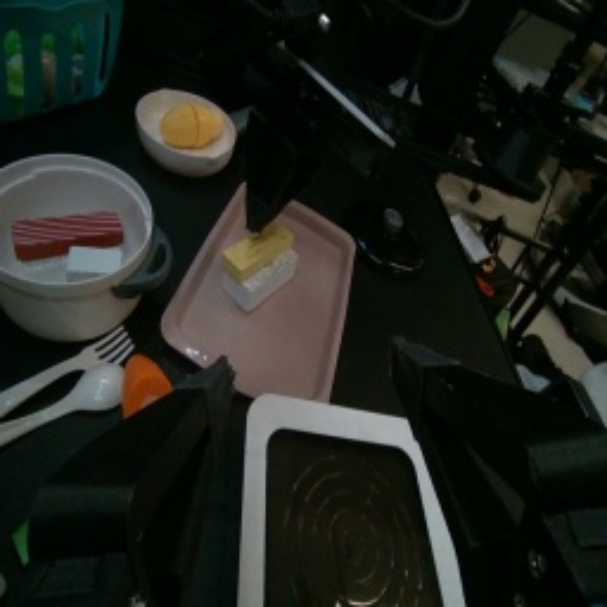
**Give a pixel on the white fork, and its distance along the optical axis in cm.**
91,356, 26.6 cm

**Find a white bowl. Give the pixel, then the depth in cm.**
72,240, 27.8 cm

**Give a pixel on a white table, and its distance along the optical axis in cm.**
No white table in this image.

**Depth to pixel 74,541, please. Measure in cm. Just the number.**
6.8

